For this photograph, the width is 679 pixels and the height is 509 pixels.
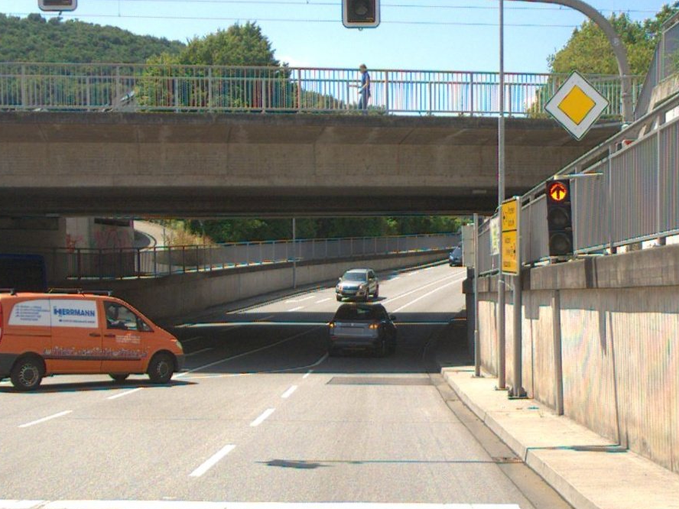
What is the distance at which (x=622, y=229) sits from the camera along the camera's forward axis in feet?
46.1

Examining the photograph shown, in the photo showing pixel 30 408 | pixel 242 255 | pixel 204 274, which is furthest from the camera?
pixel 242 255

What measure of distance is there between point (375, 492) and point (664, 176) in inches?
160

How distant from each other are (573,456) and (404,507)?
2897 mm

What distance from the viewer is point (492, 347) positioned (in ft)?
95.2

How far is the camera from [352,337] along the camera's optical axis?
37393 mm

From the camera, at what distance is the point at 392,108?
123 feet

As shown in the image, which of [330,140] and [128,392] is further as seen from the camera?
[330,140]

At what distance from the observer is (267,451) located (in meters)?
14.5

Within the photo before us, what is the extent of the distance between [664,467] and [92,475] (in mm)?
5531

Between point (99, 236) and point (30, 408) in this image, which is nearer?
point (30, 408)

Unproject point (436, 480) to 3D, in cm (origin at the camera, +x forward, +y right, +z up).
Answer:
(1185, 94, -209)

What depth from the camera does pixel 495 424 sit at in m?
17.5

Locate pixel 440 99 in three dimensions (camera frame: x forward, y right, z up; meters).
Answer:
(34.35, 2.80, 4.09)

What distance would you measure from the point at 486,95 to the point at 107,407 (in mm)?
17082

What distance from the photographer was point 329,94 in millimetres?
33843

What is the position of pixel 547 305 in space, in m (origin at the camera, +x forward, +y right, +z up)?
(19.78, 3.36, -0.77)

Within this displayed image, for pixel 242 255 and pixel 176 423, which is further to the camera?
pixel 242 255

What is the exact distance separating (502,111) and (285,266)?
44794 mm

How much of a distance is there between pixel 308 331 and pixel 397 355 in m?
13.1

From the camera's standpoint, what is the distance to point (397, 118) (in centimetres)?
3404

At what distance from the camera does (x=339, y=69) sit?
111 feet

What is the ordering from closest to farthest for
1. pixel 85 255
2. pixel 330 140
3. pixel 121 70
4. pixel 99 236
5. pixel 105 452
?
pixel 105 452 < pixel 121 70 < pixel 330 140 < pixel 85 255 < pixel 99 236
